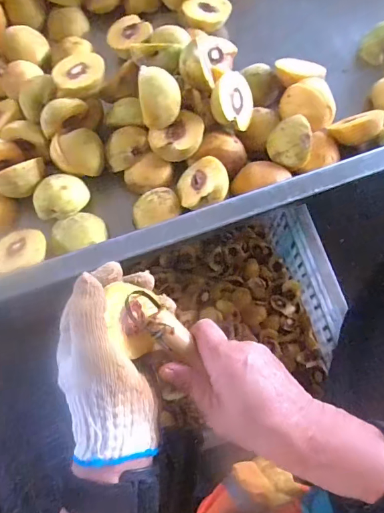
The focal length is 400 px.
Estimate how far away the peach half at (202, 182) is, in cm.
43.7
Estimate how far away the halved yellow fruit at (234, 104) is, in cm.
44.5
